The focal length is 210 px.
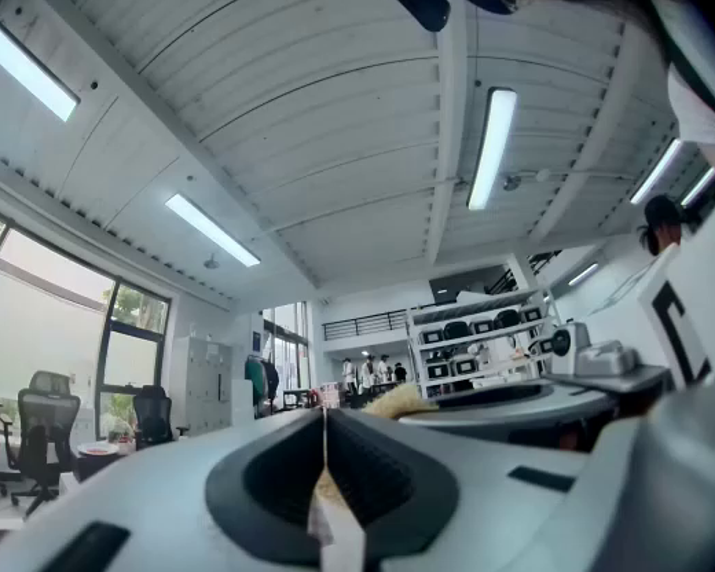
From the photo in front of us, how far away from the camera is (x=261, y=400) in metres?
3.257

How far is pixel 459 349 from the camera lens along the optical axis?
7.986 ft

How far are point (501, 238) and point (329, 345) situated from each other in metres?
4.251

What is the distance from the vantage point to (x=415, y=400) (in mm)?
105

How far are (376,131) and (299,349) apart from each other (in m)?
4.477

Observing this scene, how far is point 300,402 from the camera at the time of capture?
12.922ft

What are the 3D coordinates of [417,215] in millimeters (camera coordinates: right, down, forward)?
(743, -872, 2519)

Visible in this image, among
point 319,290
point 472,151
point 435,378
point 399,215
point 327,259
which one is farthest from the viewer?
point 319,290

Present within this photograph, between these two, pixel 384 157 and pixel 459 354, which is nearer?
pixel 384 157

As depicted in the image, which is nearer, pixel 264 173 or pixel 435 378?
pixel 264 173

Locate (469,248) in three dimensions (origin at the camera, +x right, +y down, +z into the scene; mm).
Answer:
(1801, -622, 3212)

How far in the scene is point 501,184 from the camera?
2128 millimetres

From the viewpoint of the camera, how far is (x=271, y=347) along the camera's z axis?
4.324 meters

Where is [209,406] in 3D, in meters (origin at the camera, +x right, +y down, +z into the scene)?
(-2.021, 1.666, 2.138)

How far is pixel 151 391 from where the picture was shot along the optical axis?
5.279ft

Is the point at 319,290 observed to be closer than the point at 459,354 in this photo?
No

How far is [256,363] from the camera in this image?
343.4 centimetres

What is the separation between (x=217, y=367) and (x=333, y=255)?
2.462 metres

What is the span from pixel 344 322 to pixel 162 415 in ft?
13.889

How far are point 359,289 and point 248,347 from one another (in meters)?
2.606

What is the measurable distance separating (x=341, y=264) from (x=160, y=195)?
8.325ft

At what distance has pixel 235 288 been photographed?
11.017ft

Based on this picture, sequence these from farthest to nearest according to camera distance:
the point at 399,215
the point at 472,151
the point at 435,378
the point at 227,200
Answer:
1. the point at 399,215
2. the point at 435,378
3. the point at 472,151
4. the point at 227,200
